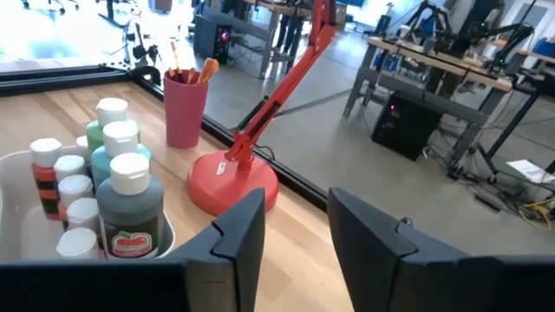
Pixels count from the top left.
If a lamp at the camera lit two equally pale objects, which would get more light, the pink cup or the white cap at (130, 165)?
(A) the white cap
(B) the pink cup
(A) the white cap
In the OpenGL convention, where the camera looks down the negative z axis, which object has the more negative z value, the bottle at (130, 193) or the pink cup?
(A) the bottle
(B) the pink cup
(B) the pink cup
Which side edge of the image, right or left, would the bottle at (130, 193) reach first if pushed sideways along the shortest route out?
(A) left
(B) right
(A) left
After a top-bottom mirror of this image, would the pink cup sit in the right or left half?
(A) right
(B) left
(B) left
If the left and right halves of the photo were swapped, would the bottle at (130, 193) end up in the right half?
(A) yes
(B) no
(A) yes
